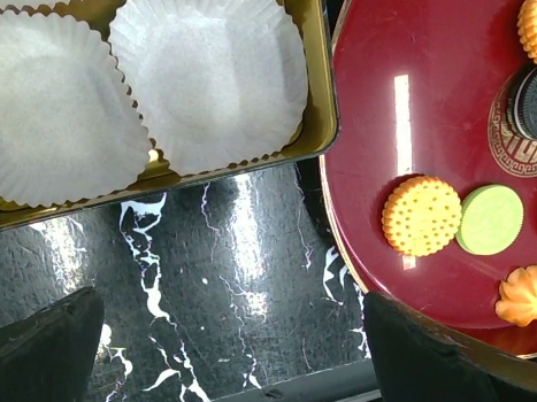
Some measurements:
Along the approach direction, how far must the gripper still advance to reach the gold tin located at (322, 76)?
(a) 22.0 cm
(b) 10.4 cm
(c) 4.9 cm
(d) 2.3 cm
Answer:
b
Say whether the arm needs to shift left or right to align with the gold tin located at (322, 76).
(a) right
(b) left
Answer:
a
